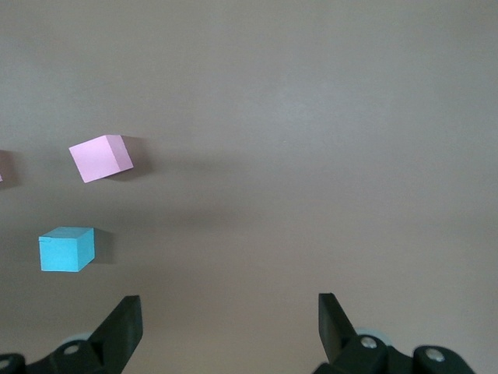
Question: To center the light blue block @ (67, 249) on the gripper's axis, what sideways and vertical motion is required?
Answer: 29 cm left; 8 cm down

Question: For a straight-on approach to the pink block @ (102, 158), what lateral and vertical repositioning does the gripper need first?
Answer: 22 cm left; 7 cm up

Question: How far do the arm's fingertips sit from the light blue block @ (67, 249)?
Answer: 44 cm

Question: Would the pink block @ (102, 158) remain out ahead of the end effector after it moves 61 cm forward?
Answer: No

